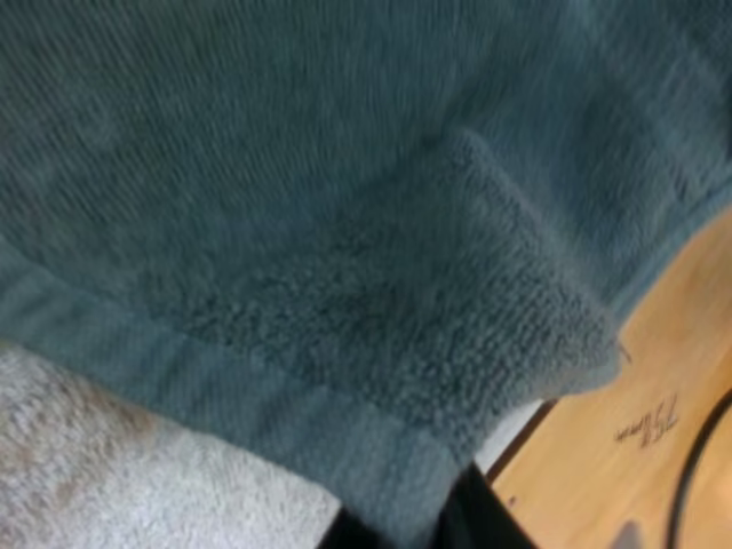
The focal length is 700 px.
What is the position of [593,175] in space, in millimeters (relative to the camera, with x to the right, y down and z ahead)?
(49, -25, 160)

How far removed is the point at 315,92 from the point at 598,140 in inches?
2.83

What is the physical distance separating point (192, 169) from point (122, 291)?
0.022 meters

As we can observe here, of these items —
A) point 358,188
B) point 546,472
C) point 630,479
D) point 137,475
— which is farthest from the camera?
point 630,479

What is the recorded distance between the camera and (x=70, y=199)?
0.101 m

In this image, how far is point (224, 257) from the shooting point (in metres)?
0.113

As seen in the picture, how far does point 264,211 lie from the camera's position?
0.387 feet

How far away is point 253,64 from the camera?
11.2 centimetres

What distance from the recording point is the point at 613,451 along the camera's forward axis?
340 millimetres

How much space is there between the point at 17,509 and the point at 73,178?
80 mm

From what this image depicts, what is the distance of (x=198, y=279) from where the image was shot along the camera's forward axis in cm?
11.1

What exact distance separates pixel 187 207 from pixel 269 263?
0.62 inches

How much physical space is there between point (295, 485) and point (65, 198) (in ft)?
0.403

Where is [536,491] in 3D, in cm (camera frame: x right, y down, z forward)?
(6.6, 8.6, 29.6)

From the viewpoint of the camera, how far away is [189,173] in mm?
110

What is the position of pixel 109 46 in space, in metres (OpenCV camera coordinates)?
(-0.038, -0.034, 0.098)

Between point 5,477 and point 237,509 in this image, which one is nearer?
point 5,477

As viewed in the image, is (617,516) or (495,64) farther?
(617,516)

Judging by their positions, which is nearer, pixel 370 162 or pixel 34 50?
pixel 34 50

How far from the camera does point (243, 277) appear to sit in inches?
4.41

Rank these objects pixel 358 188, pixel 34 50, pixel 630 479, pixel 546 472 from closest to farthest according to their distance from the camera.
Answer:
1. pixel 34 50
2. pixel 358 188
3. pixel 546 472
4. pixel 630 479

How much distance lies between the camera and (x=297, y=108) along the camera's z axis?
120 mm

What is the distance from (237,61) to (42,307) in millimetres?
47
